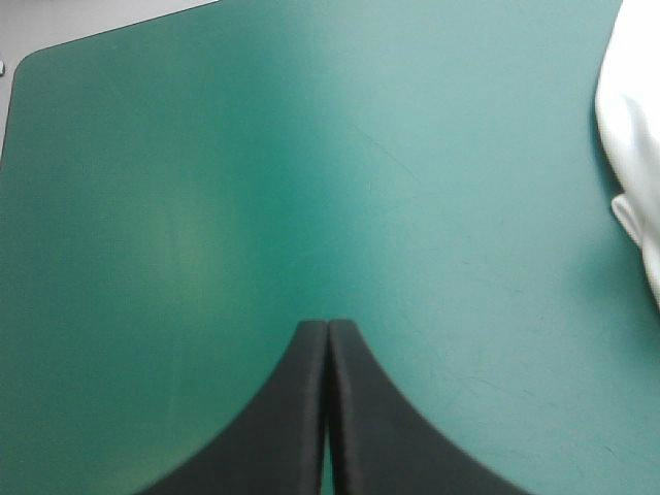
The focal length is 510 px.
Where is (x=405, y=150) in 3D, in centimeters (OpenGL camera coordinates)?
(7.5, 6.8, -47.9)

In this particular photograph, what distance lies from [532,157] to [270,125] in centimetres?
25.2

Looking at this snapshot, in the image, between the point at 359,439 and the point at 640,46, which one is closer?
the point at 359,439

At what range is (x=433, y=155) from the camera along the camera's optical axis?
0.471m

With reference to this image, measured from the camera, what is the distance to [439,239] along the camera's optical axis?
43.2 cm

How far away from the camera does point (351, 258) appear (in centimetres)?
44.1

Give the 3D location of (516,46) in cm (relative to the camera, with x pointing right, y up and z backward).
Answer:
(18.7, 17.3, -50.6)

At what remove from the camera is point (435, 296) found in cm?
41.2

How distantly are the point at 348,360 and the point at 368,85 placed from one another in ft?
1.506

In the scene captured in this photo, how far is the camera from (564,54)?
1.612ft

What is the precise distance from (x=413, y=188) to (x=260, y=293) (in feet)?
0.541

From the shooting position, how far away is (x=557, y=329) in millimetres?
384

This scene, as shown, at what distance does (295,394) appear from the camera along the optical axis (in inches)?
3.30

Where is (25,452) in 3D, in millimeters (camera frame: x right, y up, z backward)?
(-247, -189, -423)

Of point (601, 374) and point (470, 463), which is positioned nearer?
point (470, 463)

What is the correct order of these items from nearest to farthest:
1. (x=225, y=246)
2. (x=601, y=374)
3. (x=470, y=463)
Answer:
1. (x=470, y=463)
2. (x=601, y=374)
3. (x=225, y=246)

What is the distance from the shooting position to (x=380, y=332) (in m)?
0.408

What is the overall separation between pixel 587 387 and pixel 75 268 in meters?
0.448

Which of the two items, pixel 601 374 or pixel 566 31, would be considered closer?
pixel 601 374

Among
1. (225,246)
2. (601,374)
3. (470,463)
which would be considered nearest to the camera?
(470,463)

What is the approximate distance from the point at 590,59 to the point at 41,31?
2.147 feet

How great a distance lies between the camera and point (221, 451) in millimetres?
68

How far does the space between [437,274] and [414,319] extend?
0.042 m
